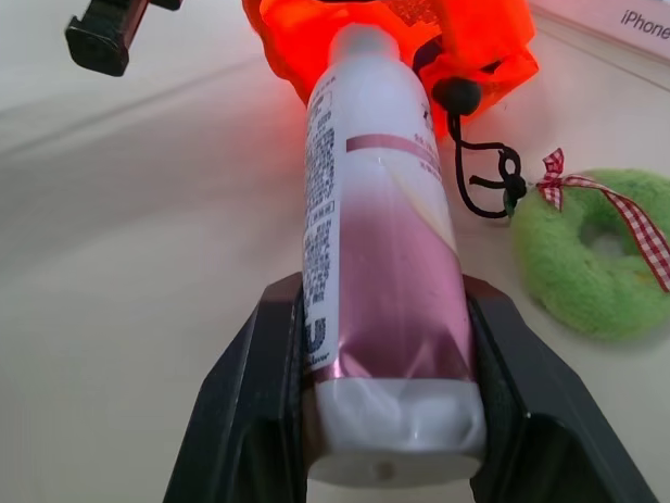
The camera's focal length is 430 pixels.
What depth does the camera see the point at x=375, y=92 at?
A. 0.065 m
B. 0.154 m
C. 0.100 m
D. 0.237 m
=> C
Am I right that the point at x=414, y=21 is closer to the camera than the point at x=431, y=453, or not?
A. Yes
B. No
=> B
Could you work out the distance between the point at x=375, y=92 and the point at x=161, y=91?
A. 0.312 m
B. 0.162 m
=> B
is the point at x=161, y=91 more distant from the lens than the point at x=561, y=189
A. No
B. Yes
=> B
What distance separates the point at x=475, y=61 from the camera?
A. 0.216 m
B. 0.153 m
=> B
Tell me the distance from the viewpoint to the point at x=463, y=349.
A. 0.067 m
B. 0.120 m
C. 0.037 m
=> A
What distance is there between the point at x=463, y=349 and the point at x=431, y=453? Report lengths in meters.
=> 0.016 m
